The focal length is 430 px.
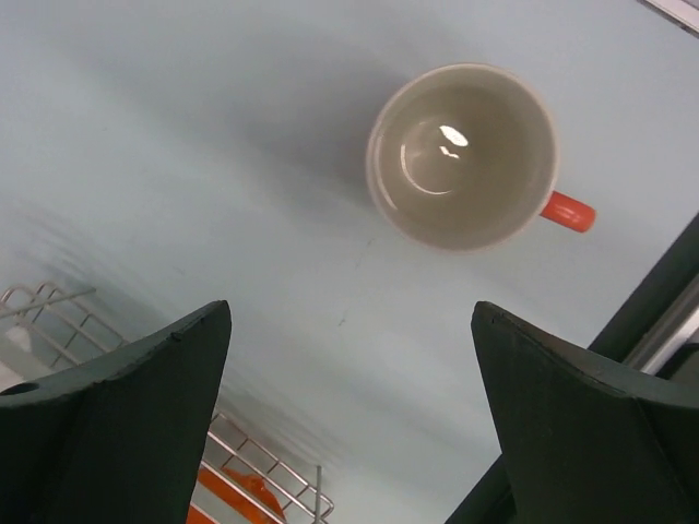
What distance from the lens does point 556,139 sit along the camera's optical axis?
0.597ft

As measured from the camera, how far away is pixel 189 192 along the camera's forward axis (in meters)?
0.302

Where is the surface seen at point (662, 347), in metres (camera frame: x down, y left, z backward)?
(0.059, -0.218, -0.300)

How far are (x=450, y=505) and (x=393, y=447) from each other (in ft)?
0.248

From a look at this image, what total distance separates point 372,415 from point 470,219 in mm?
188

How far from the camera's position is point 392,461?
0.350 meters

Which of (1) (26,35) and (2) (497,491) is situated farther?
(2) (497,491)

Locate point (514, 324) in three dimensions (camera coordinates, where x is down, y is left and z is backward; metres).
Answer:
(0.017, -0.044, -0.117)

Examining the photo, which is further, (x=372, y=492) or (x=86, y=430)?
(x=372, y=492)

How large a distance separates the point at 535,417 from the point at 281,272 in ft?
0.775

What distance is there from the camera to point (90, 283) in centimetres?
32.6

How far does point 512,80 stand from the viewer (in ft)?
0.570

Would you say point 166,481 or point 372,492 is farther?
point 372,492

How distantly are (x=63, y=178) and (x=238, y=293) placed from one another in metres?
0.150

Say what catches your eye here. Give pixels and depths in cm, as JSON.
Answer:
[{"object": "orange bowl", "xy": [224, 489], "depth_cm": 27.8}, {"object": "mug", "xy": [461, 155], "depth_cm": 27.4}]

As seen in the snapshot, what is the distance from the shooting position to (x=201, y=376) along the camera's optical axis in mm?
123

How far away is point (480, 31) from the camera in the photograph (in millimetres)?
261

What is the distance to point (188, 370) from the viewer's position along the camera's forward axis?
114mm
